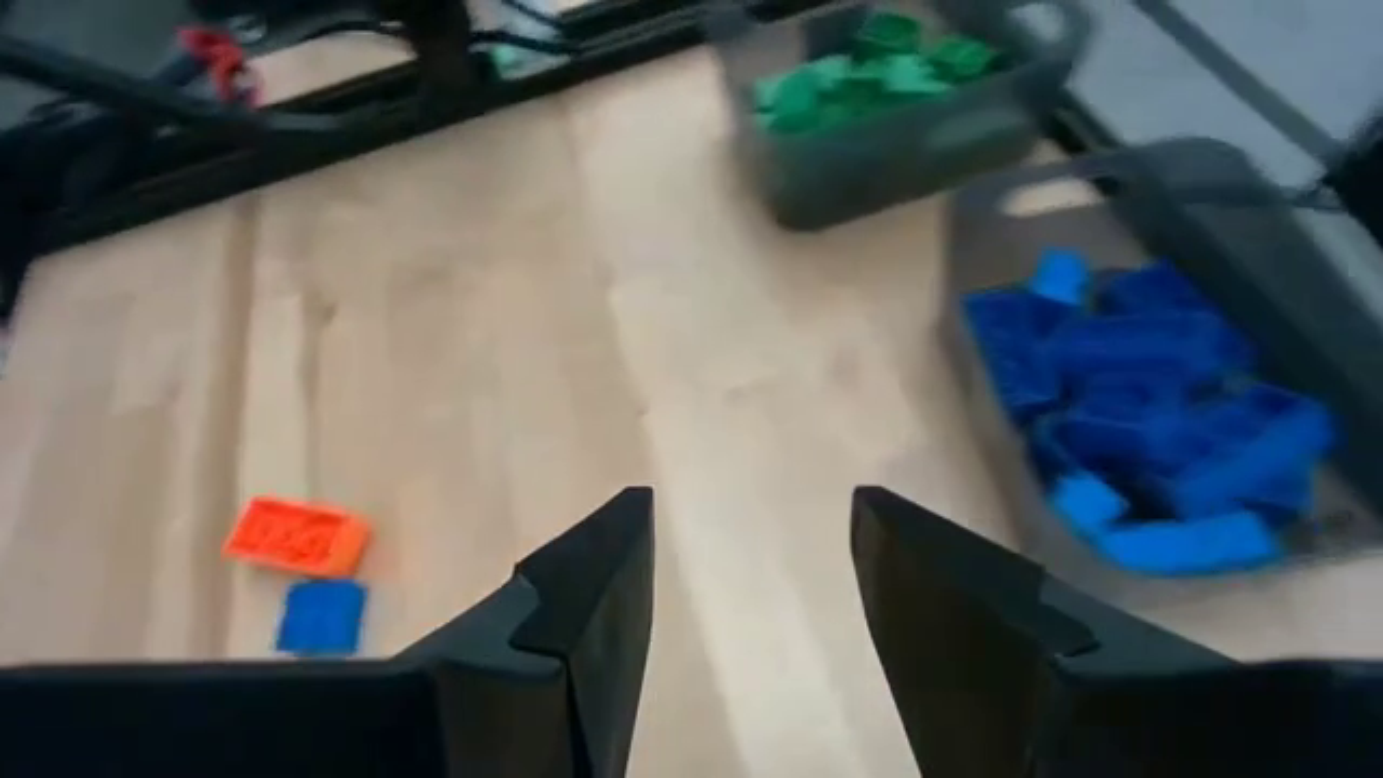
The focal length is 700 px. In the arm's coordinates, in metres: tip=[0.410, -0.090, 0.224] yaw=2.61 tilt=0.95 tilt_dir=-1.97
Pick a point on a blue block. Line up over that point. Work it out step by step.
Blue block: at (325, 608)
Spot straight below the gripper: (819, 728)
Offset right in the image ≈ -0.230 m
Offset up in the image ≈ 0.052 m
Image right, in the arm's axes = (cos(yaw), sin(yaw)) = (cos(2.61), sin(2.61)) = (-0.862, 0.507)
Image up, in the arm's axes = (-sin(yaw), cos(yaw)) = (-0.507, -0.862)
Move = offset right × image right + offset up × image up = -0.230 × (-0.862, 0.507) + 0.052 × (-0.507, -0.862) = (0.172, -0.161) m
Target = tip + move = (0.410, -0.090) + (0.172, -0.161) = (0.582, -0.251) m
Distance to move = √(0.172² + (-0.161)²) = 0.236 m
Lined up already (within 0.02 m)? 0.236 ≥ 0.02, so no
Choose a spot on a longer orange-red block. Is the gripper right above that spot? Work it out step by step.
Longer orange-red block: at (305, 539)
Spot straight below the gripper: (819, 728)
Offset right in the image ≈ -0.249 m
Offset up in the image ≈ 0.087 m
Image right, in the arm's axes = (cos(yaw), sin(yaw)) = (cos(2.61), sin(2.61)) = (-0.862, 0.507)
Image up, in the arm's axes = (-sin(yaw), cos(yaw)) = (-0.507, -0.862)
Move = offset right × image right + offset up × image up = -0.249 × (-0.862, 0.507) + 0.087 × (-0.507, -0.862) = (0.171, -0.201) m
Target = tip + move = (0.410, -0.090) + (0.171, -0.201) = (0.581, -0.291) m
Distance to move = √(0.171² + (-0.201)²) = 0.264 m
Lined up (within 0.02 m)? 0.264 ≥ 0.02, so no
